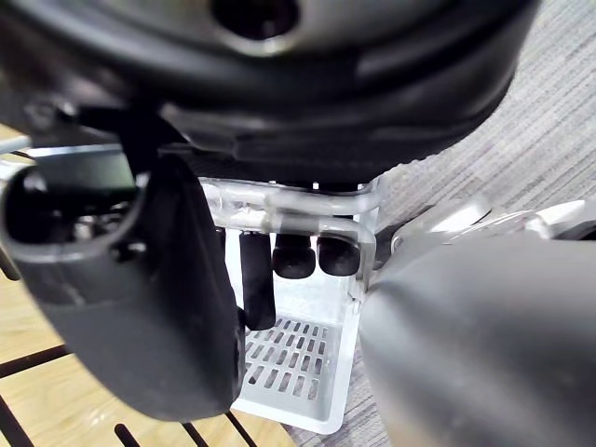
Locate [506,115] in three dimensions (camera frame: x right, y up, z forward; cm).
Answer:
(40.1, 22.0, 55.4)

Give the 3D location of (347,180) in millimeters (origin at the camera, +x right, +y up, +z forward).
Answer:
(12, 12, 73)

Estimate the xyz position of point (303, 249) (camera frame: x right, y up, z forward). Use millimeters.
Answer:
(0, -9, 111)

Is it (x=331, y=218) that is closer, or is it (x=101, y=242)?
(x=101, y=242)

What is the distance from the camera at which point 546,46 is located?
1.723ft

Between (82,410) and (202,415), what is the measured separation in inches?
13.33

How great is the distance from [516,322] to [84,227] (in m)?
0.132

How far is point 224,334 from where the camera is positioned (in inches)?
2.72

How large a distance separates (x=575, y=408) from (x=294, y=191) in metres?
0.100

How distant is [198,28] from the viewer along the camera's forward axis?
0.040 metres

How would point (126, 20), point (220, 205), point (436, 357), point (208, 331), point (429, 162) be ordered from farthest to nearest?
point (429, 162) → point (436, 357) → point (220, 205) → point (208, 331) → point (126, 20)

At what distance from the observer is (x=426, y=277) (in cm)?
10.5

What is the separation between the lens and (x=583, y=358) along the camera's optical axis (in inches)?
3.26

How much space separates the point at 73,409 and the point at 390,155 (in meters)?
0.403

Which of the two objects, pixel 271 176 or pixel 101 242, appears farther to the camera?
pixel 271 176

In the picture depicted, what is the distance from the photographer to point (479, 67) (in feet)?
0.161

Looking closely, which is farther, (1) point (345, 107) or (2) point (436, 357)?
(2) point (436, 357)

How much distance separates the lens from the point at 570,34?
1.680 ft

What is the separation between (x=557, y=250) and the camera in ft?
0.291

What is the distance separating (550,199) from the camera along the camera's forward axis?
1.785ft

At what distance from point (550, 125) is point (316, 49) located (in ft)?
2.305

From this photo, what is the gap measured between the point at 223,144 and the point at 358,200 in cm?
4.5

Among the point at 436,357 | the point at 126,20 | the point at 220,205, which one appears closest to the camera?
the point at 126,20
